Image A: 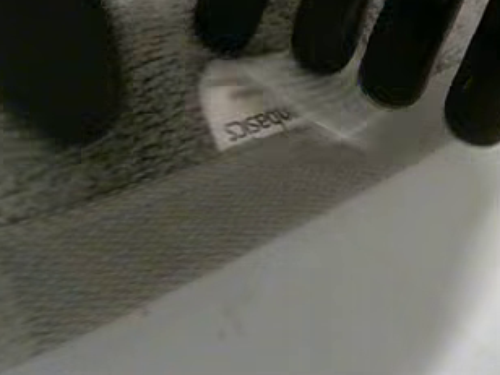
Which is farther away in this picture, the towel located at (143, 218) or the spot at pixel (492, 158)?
the spot at pixel (492, 158)
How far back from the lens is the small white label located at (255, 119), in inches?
5.7 inches
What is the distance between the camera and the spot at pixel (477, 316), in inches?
5.1 inches
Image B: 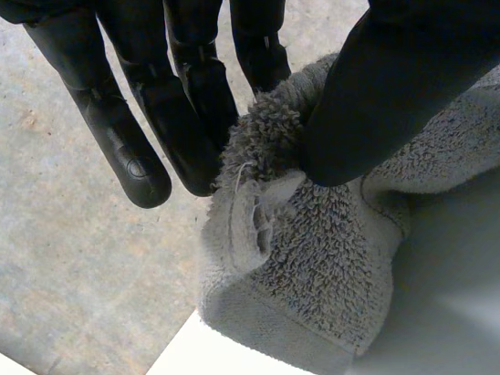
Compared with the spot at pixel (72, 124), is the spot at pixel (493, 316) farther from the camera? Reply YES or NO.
NO
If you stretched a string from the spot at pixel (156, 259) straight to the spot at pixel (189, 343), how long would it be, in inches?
6.1 inches
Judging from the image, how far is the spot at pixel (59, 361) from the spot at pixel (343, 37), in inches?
30.3 inches
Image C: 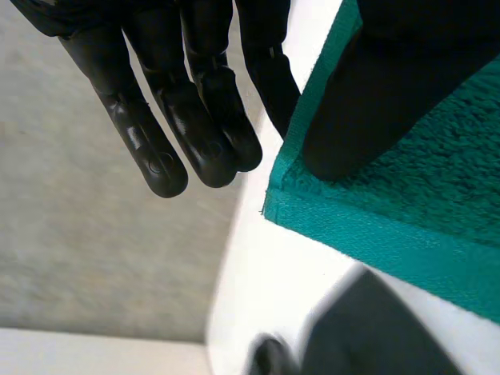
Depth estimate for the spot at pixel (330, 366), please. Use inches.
8.4 inches
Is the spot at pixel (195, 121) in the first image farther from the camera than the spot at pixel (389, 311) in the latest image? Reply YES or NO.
NO
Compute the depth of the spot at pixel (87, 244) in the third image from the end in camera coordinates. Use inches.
4.3 inches
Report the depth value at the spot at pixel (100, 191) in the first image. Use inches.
4.6 inches
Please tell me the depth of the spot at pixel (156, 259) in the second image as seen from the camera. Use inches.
24.3 inches
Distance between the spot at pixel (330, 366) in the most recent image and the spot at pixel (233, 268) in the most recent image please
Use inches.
13.1 inches
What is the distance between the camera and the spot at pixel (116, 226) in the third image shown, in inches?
21.8 inches
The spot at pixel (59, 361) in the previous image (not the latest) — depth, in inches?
22.9 inches
